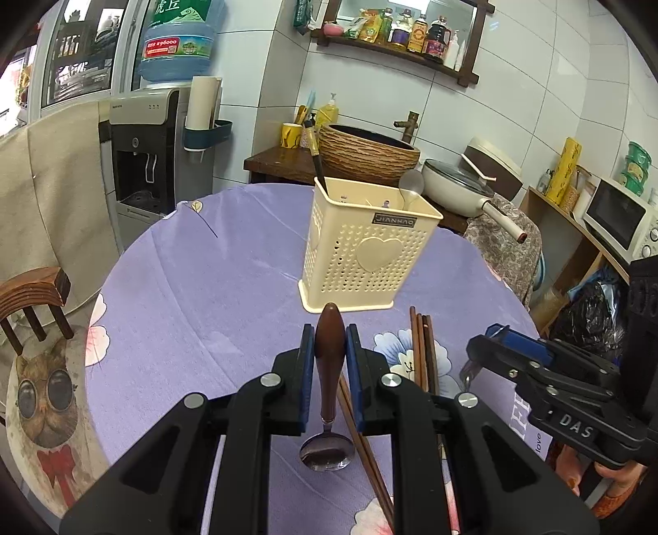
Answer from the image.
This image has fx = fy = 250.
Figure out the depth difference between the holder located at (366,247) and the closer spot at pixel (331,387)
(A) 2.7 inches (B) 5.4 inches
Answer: (B)
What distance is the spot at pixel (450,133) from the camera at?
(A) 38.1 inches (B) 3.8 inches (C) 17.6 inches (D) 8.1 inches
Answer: (A)
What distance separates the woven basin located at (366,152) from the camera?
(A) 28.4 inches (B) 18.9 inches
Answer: (A)
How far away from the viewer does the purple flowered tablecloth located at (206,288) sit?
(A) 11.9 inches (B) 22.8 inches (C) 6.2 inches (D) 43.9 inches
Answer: (A)
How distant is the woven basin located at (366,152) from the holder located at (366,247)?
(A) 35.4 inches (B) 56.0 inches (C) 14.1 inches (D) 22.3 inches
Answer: (D)
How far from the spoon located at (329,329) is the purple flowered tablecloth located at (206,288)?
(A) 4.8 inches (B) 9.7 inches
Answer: (B)
